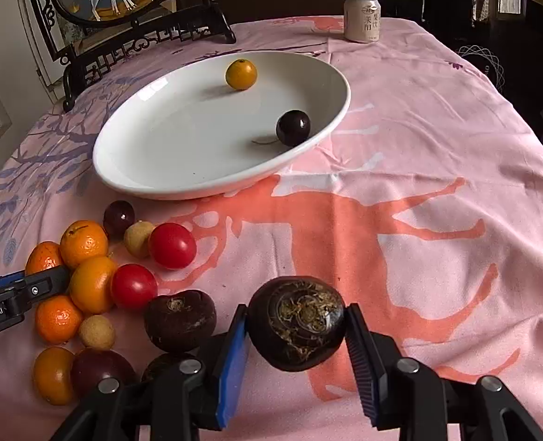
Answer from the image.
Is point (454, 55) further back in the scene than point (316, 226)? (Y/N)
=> Y
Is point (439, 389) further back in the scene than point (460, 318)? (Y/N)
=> N
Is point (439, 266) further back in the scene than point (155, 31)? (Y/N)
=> N
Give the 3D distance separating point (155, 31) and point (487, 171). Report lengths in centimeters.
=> 63.9 cm
